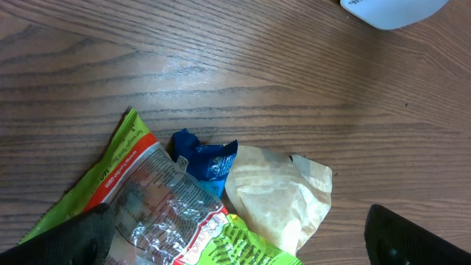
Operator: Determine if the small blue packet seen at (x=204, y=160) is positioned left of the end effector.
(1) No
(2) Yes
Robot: (2) Yes
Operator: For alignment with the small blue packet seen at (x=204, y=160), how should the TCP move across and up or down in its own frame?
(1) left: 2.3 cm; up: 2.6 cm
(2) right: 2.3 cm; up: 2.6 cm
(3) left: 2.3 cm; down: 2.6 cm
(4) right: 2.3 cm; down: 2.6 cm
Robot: (3) left: 2.3 cm; down: 2.6 cm
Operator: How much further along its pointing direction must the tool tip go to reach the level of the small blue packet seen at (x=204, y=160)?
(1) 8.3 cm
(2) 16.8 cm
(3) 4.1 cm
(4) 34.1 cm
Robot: (1) 8.3 cm
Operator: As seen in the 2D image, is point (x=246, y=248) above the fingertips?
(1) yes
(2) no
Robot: (2) no
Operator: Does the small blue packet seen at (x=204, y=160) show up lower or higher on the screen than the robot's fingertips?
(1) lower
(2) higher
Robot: (2) higher
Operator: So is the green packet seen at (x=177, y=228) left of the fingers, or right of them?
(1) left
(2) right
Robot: (1) left
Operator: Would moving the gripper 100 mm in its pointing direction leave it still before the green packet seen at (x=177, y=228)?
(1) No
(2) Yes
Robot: (1) No
